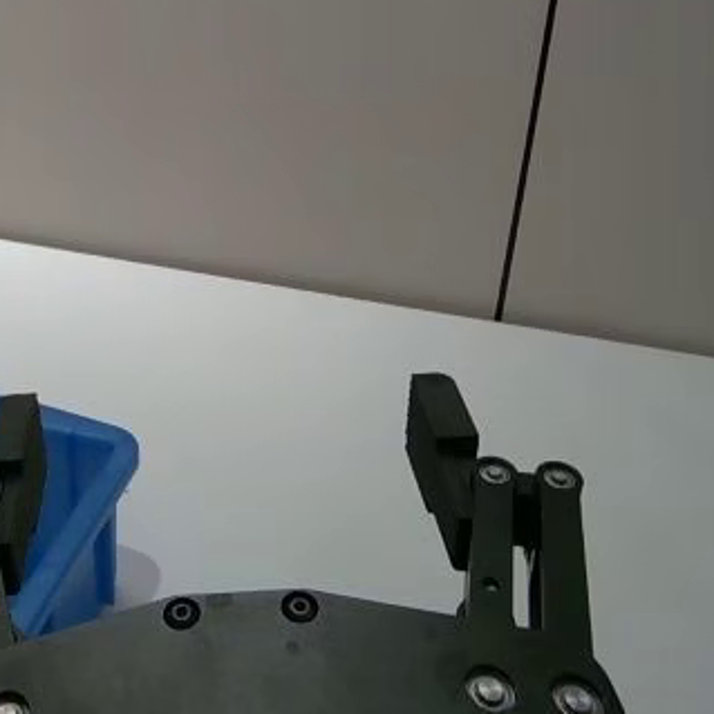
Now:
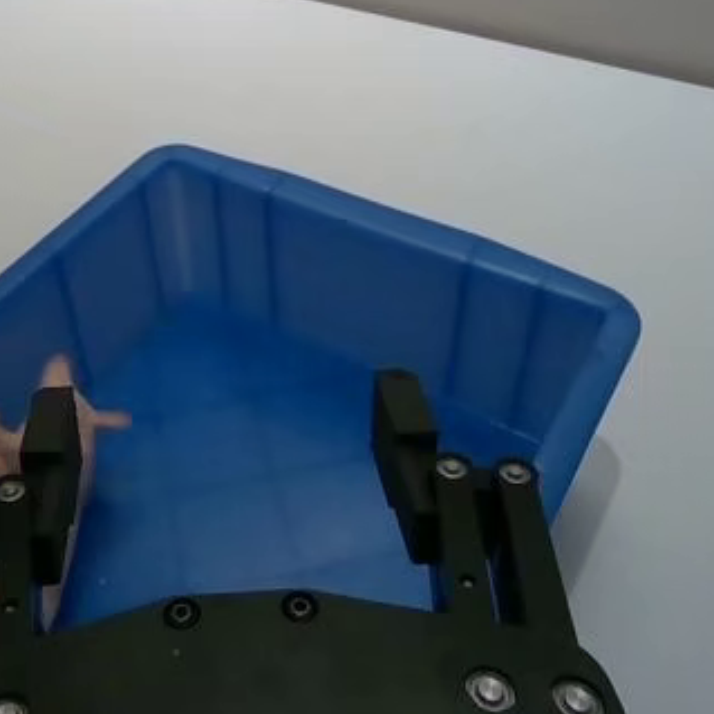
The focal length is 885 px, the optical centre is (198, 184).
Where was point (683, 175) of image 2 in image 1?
[224, 348]
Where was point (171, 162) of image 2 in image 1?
out of view
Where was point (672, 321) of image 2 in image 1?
[207, 459]
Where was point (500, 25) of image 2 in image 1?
[97, 242]
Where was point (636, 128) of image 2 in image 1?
[193, 316]
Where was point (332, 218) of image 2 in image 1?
out of view
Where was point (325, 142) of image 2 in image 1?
out of view
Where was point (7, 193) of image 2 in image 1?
out of view
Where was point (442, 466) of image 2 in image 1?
on the gripper
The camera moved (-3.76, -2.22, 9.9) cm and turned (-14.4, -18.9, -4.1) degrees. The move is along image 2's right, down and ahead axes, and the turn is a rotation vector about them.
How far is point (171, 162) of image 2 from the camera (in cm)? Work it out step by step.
Same point in image 1: out of view, so can't triangulate
Depth ≈ 33.0 cm
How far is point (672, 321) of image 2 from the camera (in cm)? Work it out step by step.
Same point in image 1: (207, 459)
Lens distortion: small
Corrected for the turn = (207, 459) rotated by (14.4, 18.9, 4.1) degrees = (492, 246)
Shift in x = 492 − 672 = -180 px
Pixels from centre = 492 − 198 = 294 px
Depth = (focal length × move right − pixels from centre × move ahead) ÷ shift = (885 × (-3.76) − 294 × 9.9) ÷ (-180) = (-3327.6 − 2910.6) ÷ (-180) = -6238.2 ÷ (-180) = 34.7 cm
